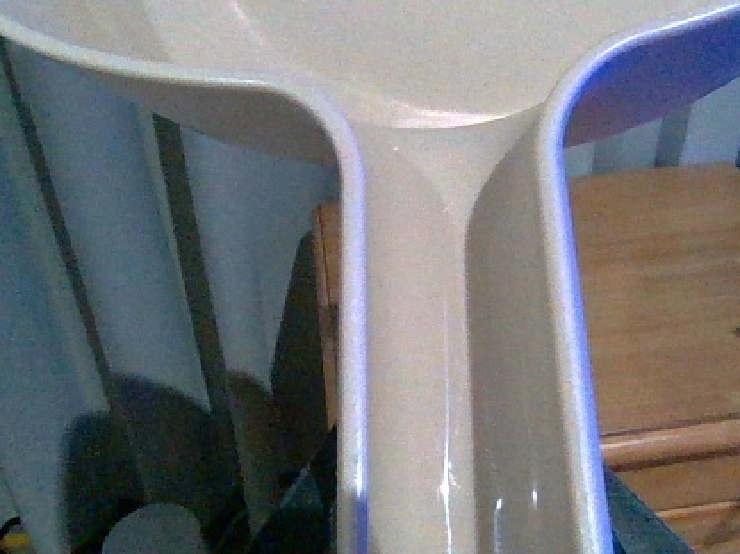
**Question:** Given the spot at pixel x=468, y=214 and the spot at pixel x=544, y=268, return the one farther from the camera.
[A] the spot at pixel x=544, y=268
[B] the spot at pixel x=468, y=214
**Answer:** [B] the spot at pixel x=468, y=214

**Question:** Nearer to camera: the spot at pixel x=605, y=542, or the spot at pixel x=551, y=6?
[A] the spot at pixel x=605, y=542
[B] the spot at pixel x=551, y=6
**Answer:** [A] the spot at pixel x=605, y=542

**Question:** Tell me the distance between the camera and the spot at pixel x=341, y=521.
[A] 13.5 centimetres
[B] 2.4 centimetres
[C] 4.3 centimetres
[D] 7.6 centimetres
**Answer:** [D] 7.6 centimetres

**Question:** How far off is the spot at pixel x=452, y=57 from whoever took this picture?
[A] 12.0 centimetres
[B] 8.1 centimetres
[C] 17.6 centimetres
**Answer:** [C] 17.6 centimetres

**Question:** How far is the spot at pixel x=341, y=521 to the spot at pixel x=468, y=214?
[A] 8.3 centimetres
[B] 5.6 centimetres
**Answer:** [B] 5.6 centimetres

**Question:** What's the 3D distance the spot at pixel x=544, y=268 to the spot at pixel x=551, y=6?
[A] 2.8 centimetres
[B] 11.4 centimetres
[C] 5.6 centimetres
**Answer:** [B] 11.4 centimetres

**Question:** i need the depth for the spot at pixel x=22, y=374
[A] 186.9 centimetres
[B] 278.9 centimetres
[C] 125.2 centimetres
[D] 83.9 centimetres
**Answer:** [D] 83.9 centimetres

**Question:** Find the distance between the spot at pixel x=605, y=542 and the spot at pixel x=452, y=57.
[A] 13.4 centimetres
[B] 7.8 centimetres
**Answer:** [A] 13.4 centimetres

